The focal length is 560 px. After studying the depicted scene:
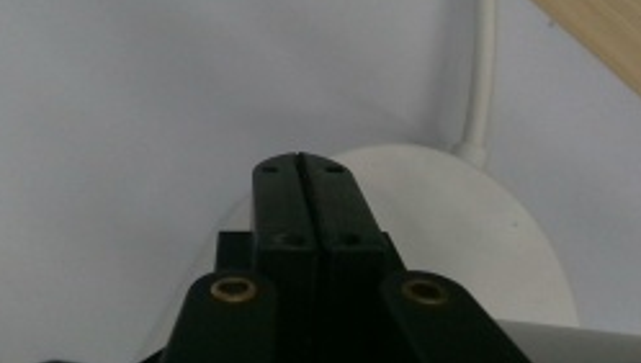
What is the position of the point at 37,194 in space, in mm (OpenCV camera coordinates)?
(-71, 3, 133)

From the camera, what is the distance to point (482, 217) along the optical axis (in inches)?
5.95

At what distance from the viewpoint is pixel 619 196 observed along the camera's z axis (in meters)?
0.21

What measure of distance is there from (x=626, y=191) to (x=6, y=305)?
0.21 m

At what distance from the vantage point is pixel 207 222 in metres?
0.15

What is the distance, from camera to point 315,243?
0.256ft

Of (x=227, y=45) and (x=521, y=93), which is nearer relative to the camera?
(x=227, y=45)

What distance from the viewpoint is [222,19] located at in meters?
0.16

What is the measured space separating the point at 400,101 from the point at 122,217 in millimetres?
94

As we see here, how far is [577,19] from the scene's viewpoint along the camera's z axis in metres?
0.25

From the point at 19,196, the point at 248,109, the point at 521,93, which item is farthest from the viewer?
the point at 521,93

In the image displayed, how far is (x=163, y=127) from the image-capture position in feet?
0.49

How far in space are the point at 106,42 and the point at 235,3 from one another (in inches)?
1.60

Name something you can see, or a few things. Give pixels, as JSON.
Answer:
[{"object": "white cord", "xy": [480, 3]}]

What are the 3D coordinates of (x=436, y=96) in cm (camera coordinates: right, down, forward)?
(3.7, -2.8, 18.9)

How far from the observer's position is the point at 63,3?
142mm

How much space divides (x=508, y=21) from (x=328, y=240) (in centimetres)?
15.8
